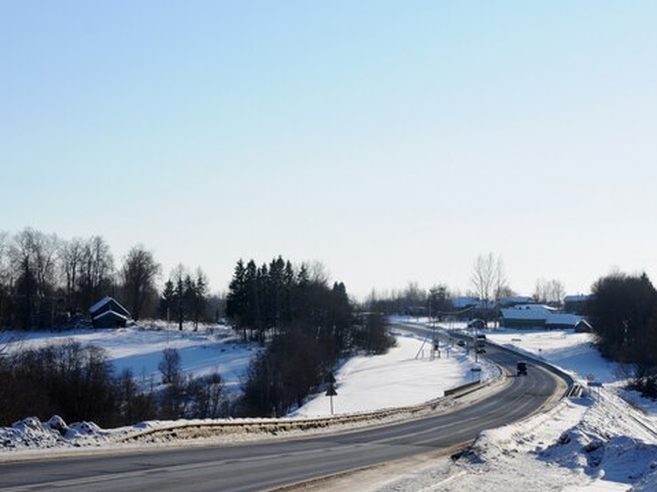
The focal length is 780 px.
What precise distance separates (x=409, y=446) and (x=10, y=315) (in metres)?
18.8

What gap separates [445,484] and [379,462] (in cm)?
633

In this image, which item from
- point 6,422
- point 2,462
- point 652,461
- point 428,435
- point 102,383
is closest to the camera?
point 2,462

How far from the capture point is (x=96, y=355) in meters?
71.3

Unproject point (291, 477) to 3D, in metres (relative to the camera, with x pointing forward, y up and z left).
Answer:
(17.24, -5.16, 0.83)

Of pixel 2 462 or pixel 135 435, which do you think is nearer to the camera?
pixel 2 462

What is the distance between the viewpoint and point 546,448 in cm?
2599

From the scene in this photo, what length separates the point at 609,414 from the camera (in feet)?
168

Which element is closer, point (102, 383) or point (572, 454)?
point (572, 454)

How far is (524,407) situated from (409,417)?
13632 mm

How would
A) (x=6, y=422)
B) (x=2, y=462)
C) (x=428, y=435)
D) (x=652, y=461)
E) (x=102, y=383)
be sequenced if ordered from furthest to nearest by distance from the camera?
1. (x=102, y=383)
2. (x=428, y=435)
3. (x=6, y=422)
4. (x=652, y=461)
5. (x=2, y=462)

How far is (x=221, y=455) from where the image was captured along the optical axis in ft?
67.8

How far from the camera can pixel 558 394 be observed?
223 feet

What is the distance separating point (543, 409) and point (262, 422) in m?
30.8

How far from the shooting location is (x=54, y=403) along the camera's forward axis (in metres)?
52.5

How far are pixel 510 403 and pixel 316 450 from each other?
1482 inches

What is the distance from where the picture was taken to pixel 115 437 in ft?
68.7

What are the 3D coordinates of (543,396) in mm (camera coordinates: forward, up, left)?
(65380, -12545, -17859)

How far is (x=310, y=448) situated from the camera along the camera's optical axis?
25105mm

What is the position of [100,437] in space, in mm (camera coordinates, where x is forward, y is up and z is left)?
(20629, -5168, 6126)

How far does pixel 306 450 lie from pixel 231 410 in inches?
2189

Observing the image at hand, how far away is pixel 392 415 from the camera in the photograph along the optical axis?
1770 inches
